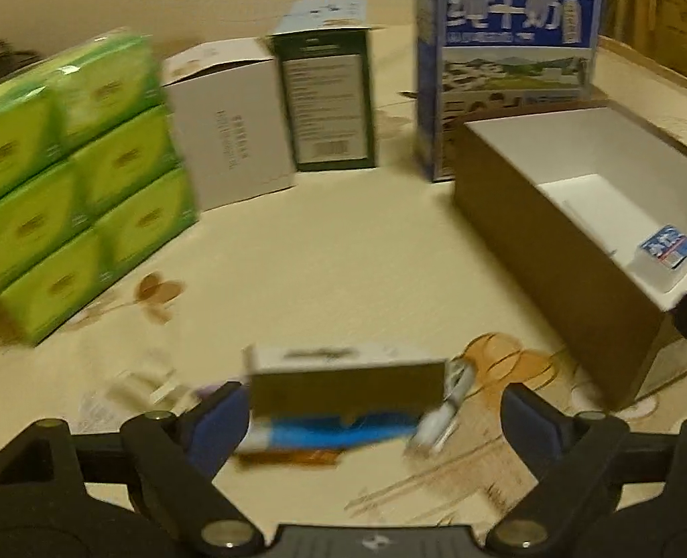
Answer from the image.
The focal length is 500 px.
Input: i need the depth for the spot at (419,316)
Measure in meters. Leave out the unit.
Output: 0.469
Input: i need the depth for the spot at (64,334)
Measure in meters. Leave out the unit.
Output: 0.484
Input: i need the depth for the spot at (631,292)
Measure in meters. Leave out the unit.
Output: 0.312
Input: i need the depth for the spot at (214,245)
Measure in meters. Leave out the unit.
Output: 0.581
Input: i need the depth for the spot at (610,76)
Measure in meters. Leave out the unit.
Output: 0.971
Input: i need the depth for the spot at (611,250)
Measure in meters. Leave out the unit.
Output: 0.517
